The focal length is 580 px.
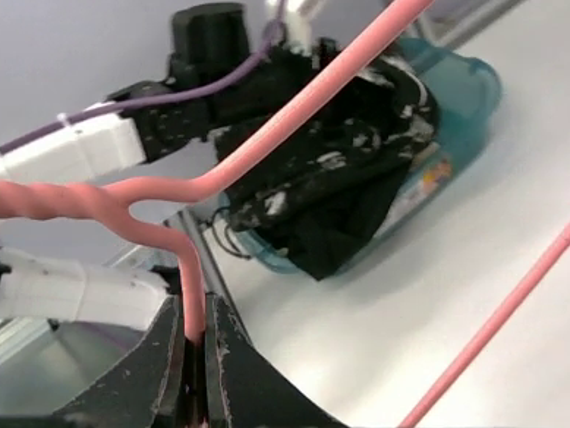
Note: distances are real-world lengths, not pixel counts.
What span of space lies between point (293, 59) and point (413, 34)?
14.20 inches

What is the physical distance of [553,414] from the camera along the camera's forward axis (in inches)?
21.37

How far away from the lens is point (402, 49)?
0.854 m

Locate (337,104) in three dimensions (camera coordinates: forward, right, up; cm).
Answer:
(65.9, 5.7, 12.2)

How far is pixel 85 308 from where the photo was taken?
0.576m

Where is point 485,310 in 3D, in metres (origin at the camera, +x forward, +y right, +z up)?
(0.632, 0.210, -0.102)

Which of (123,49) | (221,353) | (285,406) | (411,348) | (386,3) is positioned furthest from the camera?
(386,3)

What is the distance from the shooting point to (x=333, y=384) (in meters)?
0.656

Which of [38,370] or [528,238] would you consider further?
[38,370]

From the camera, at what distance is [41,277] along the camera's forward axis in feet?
1.746

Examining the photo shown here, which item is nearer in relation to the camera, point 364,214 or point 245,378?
point 245,378

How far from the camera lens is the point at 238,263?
0.842m

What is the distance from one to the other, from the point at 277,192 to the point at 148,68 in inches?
11.60

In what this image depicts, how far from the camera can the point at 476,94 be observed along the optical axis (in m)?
0.740

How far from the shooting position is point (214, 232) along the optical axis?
2.955 ft

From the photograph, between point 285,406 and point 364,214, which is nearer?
point 285,406

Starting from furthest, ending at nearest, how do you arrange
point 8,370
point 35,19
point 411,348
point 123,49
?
point 8,370 → point 123,49 → point 35,19 → point 411,348

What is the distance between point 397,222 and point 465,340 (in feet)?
0.556

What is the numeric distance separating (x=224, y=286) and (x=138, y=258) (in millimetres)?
204

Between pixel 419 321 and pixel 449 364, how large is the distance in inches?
2.39

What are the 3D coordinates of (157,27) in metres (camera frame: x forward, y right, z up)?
(0.783, -0.176, 0.258)

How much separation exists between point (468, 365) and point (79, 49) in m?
0.619

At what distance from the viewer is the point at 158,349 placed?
101mm
